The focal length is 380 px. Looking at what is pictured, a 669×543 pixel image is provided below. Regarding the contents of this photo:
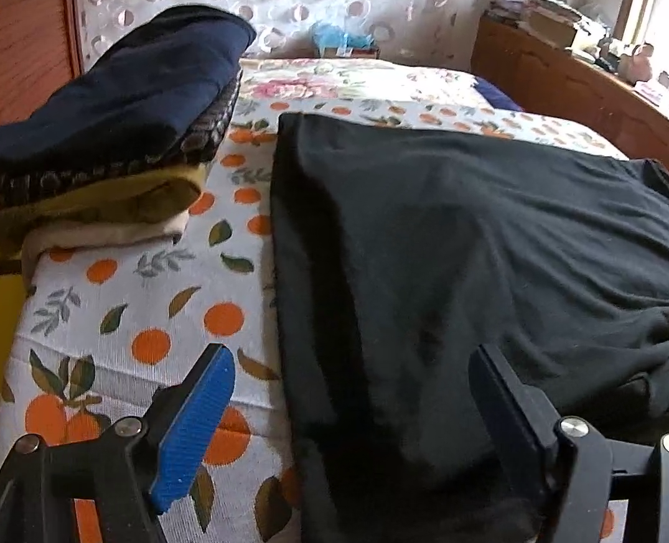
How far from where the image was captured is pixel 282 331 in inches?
7.05

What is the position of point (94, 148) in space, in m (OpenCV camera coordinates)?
(-0.135, -0.066, 0.177)

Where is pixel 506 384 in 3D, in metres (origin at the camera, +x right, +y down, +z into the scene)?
(0.043, 0.029, 0.088)

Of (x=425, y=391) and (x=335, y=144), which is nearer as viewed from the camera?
(x=425, y=391)

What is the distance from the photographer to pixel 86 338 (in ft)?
0.537

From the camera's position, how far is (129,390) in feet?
0.490

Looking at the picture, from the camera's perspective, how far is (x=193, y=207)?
9.51 inches

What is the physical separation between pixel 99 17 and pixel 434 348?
2.153 m

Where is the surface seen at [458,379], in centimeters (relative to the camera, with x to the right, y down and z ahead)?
(5.4, 4.8, 15.8)

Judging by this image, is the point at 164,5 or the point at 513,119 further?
the point at 164,5

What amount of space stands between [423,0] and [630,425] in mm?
2217

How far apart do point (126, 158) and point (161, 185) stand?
2.6 centimetres

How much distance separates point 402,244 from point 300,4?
1.957 m

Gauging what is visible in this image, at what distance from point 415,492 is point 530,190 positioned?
271 millimetres

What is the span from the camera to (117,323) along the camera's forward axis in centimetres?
17.3

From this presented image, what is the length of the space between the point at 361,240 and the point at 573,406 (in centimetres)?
14.4

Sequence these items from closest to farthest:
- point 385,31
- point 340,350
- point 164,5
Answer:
1. point 340,350
2. point 164,5
3. point 385,31

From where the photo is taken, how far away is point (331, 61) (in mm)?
1308

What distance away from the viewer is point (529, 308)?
0.197 m

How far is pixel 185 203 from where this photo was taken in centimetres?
20.6

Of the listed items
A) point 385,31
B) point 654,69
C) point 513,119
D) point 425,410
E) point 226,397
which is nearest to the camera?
point 226,397

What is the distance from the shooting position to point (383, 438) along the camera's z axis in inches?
5.52
